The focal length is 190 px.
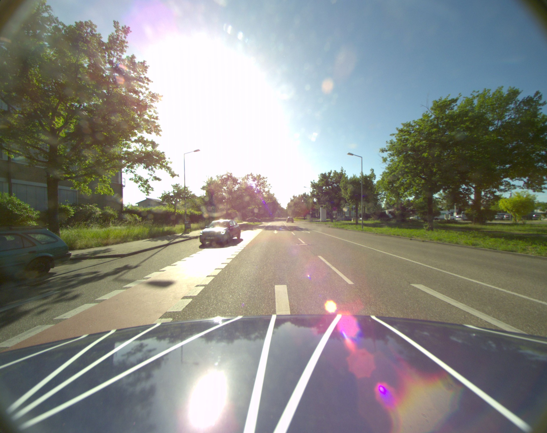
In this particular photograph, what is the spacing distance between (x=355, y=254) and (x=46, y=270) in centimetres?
1054

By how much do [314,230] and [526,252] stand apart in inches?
592

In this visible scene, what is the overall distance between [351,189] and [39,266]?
29587mm

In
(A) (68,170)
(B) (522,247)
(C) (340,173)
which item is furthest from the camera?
(C) (340,173)

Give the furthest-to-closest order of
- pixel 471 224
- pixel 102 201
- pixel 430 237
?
pixel 102 201, pixel 471 224, pixel 430 237

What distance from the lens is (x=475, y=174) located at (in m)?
12.5

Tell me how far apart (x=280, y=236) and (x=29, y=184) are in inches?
831

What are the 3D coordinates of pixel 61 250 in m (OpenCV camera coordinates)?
(-6.78, 1.00, 6.13)

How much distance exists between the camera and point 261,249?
984 centimetres

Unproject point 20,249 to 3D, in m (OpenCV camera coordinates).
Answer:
(-7.06, 0.86, 5.35)

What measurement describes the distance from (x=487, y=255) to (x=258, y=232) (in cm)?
1672

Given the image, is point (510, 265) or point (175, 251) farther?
point (175, 251)

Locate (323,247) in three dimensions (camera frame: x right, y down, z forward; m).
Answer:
(2.60, 1.53, 10.24)

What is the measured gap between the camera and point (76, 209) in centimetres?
1667

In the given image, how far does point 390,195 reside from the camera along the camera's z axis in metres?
17.1

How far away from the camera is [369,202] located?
37200mm

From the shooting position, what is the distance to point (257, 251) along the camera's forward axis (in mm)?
9398

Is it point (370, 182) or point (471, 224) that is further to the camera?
point (370, 182)

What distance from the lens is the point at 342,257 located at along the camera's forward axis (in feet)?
25.1

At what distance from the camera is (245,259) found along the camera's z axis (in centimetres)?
762

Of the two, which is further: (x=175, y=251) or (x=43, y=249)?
(x=175, y=251)

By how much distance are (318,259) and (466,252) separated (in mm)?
7750

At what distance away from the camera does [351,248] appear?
996cm
